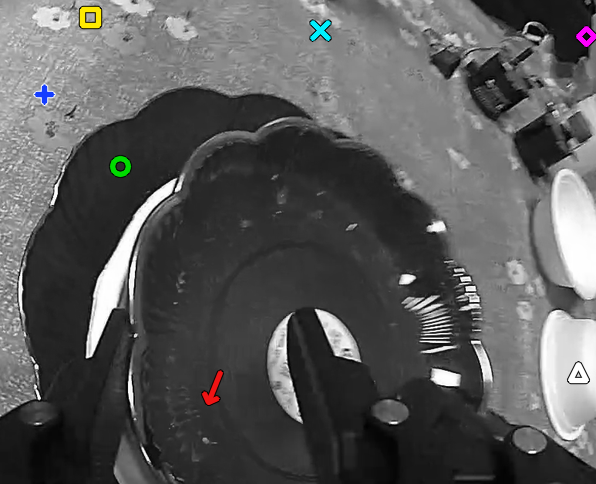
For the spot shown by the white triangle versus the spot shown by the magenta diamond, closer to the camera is the spot shown by the white triangle.
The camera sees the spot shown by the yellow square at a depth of 21.1 centimeters.
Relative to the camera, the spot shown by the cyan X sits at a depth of 34.4 centimeters.
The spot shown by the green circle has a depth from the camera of 15.0 centimeters.
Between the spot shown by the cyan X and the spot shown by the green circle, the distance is 25.2 centimeters.
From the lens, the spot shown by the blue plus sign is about 18.3 centimeters away.
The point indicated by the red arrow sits 13.7 centimeters from the camera.
